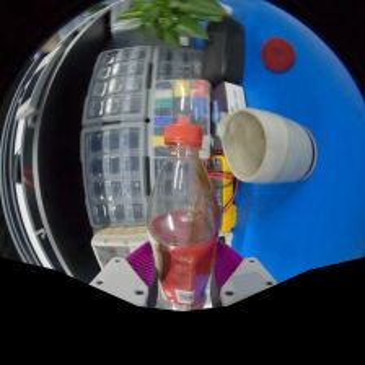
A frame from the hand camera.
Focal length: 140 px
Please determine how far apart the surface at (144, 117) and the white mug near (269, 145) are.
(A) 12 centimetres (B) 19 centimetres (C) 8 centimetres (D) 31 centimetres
D
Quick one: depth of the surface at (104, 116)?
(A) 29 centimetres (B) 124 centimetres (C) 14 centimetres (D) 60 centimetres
A
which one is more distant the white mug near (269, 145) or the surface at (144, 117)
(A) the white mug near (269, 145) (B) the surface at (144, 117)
B
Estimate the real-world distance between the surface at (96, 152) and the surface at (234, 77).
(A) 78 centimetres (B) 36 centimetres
B
